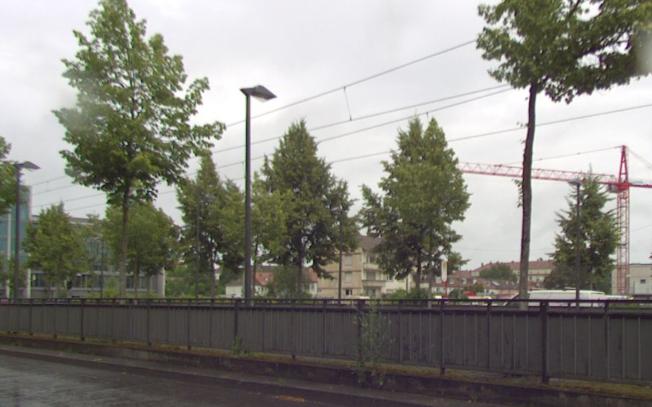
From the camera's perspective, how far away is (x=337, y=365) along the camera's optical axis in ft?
31.5

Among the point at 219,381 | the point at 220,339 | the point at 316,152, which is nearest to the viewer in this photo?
the point at 219,381

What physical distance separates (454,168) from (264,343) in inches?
574

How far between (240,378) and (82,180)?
6.89m

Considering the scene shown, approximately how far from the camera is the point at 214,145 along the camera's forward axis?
15.4m

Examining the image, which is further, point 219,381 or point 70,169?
point 70,169

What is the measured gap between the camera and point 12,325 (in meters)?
18.2

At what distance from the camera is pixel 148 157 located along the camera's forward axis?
14.3 meters

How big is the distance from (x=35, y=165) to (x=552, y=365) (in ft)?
53.2

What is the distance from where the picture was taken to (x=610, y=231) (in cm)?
3021

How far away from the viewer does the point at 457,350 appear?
819cm

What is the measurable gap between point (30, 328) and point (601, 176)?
2533cm

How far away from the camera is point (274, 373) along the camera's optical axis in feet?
34.0

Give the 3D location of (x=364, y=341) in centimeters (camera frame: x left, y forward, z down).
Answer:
(-52, 917, 184)

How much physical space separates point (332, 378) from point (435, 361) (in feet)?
5.67

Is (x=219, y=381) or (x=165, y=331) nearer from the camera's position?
(x=219, y=381)

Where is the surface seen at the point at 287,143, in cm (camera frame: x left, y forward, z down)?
(249, 4561, -375)

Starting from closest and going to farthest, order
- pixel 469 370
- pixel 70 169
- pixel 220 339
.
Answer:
1. pixel 469 370
2. pixel 220 339
3. pixel 70 169

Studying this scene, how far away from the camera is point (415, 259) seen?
37910mm

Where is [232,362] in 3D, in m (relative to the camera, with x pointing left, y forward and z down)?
(1.53, 11.12, 2.54)

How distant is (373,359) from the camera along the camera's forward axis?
361 inches

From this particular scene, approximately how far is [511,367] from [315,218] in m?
35.6
